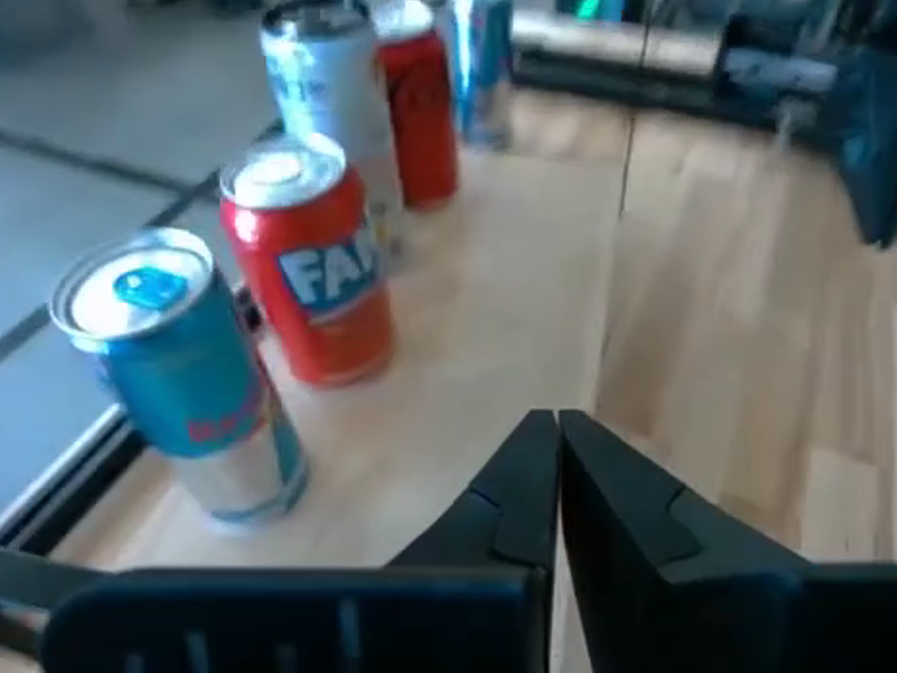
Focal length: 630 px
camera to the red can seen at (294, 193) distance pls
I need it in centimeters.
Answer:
About 26.4 cm.
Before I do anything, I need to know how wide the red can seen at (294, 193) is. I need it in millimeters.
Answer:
Roughly 62 mm.
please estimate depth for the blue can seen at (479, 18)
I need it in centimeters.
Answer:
Roughly 50.5 cm.
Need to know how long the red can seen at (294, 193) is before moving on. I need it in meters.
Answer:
Best guess, 0.125 m.
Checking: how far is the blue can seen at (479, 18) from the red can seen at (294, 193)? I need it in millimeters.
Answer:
Roughly 319 mm.
